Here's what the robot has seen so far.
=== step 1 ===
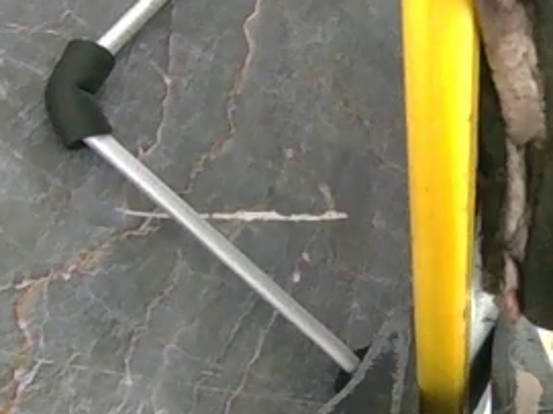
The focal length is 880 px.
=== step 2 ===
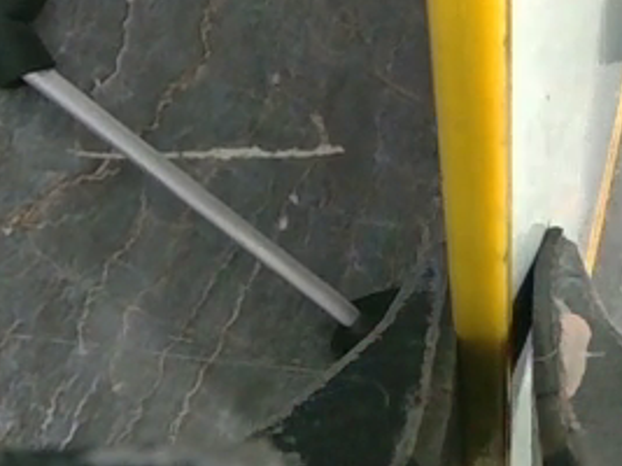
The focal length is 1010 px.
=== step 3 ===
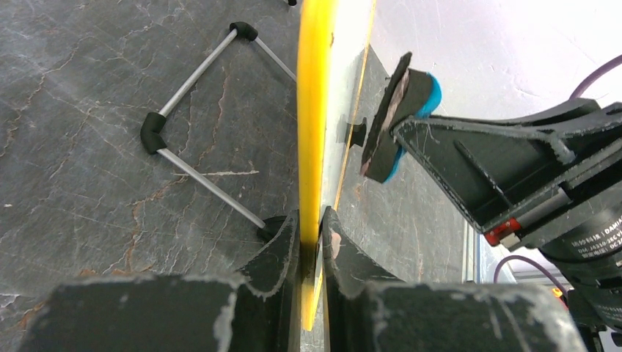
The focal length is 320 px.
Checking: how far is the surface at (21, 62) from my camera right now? 15.3 cm
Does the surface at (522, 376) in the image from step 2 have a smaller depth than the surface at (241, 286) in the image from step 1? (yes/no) yes
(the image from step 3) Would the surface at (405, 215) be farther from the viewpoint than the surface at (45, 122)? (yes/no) yes
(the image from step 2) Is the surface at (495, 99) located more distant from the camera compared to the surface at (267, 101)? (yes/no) no
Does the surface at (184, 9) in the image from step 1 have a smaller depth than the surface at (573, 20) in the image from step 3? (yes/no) yes
